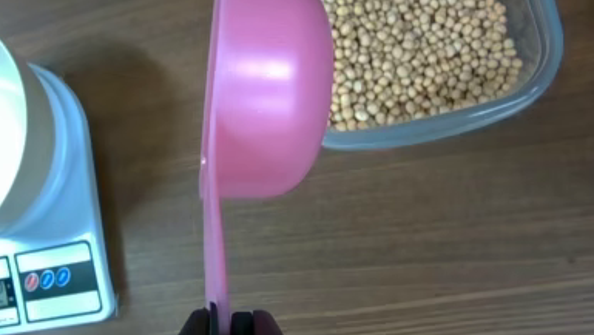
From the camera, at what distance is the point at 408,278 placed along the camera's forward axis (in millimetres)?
355

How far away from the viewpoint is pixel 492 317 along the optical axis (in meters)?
0.35

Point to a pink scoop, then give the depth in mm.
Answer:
(269, 90), 120 mm

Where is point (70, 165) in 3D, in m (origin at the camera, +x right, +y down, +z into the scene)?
(-0.175, -0.001, 0.367)

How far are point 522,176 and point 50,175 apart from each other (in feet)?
1.08

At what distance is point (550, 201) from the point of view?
13.74 inches

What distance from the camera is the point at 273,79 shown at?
12.0cm

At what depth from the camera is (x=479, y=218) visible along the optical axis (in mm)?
353

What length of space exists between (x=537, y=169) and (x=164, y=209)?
26.4 centimetres

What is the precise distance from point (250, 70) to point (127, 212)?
300 mm

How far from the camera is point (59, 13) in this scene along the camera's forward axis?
0.41 meters

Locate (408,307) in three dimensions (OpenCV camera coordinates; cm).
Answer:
(7.3, 9.5, 35.3)

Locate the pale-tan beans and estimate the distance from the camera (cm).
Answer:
(421,43), 32.9 cm

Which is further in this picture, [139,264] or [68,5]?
[68,5]

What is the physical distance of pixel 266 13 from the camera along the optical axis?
121mm

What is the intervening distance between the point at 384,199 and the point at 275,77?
25.4cm

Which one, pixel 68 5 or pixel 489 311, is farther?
pixel 68 5

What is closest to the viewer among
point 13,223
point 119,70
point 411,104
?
point 411,104

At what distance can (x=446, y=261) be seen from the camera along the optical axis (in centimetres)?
35.3
